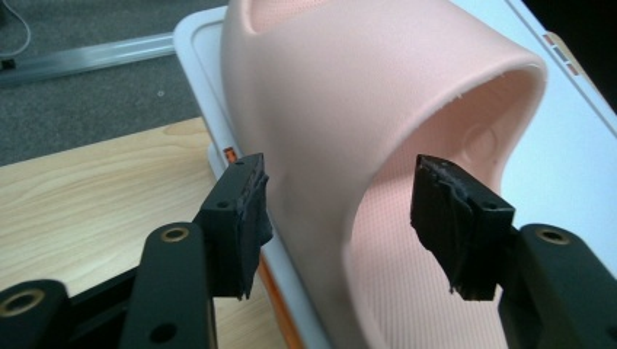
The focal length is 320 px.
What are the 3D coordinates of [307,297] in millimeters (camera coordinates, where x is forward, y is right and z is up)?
(136, 0, -53)

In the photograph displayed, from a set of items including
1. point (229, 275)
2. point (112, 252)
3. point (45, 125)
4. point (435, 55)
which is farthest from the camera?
point (45, 125)

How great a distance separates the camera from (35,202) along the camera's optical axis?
284 mm

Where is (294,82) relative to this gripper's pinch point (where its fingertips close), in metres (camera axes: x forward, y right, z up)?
(0.007, -0.015, 0.042)

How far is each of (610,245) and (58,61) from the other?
1341 millimetres

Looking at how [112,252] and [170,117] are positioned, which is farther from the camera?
[170,117]

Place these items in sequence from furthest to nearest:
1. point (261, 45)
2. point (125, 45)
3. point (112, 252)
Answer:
point (125, 45)
point (112, 252)
point (261, 45)

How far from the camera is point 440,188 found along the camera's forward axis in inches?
3.46

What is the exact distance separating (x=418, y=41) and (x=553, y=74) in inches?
6.64

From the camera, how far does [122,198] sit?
29.8 centimetres

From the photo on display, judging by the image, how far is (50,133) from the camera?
930 mm

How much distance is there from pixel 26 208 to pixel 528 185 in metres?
0.397

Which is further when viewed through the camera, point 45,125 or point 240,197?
point 45,125

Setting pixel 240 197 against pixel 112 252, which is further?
pixel 112 252

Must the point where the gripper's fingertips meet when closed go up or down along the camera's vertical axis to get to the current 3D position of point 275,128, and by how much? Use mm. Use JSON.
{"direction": "up", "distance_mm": 23}

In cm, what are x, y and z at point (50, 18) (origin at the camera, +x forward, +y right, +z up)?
(106.0, -87.0, 52.8)

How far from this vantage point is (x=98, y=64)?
1.029 metres

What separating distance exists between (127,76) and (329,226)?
116.2 cm

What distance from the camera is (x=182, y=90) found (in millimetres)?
1052

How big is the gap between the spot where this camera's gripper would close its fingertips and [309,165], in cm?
1.4

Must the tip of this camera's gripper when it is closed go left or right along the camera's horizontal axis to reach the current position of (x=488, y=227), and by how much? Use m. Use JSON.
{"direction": "right", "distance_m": 0.031}

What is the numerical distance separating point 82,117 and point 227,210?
113.1 cm

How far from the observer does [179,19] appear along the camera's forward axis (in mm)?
1145

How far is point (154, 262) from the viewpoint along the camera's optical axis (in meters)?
0.061

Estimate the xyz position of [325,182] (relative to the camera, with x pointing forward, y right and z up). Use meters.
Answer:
(0.108, 0.006, -0.003)

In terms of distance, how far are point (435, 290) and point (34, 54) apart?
4.408 ft

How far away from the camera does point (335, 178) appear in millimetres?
104
